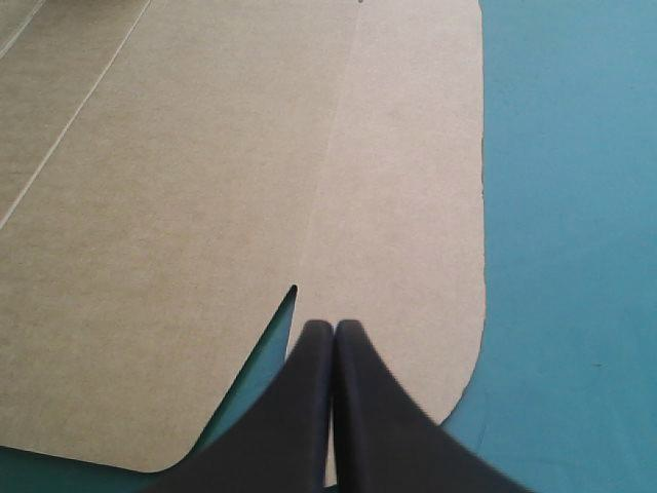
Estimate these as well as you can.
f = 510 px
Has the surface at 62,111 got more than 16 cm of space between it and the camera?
yes
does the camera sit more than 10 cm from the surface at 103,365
yes
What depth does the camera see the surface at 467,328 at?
25.3 cm
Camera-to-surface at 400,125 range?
33.6 cm
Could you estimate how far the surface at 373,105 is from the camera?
34.7 cm
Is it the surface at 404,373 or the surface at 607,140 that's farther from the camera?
the surface at 607,140
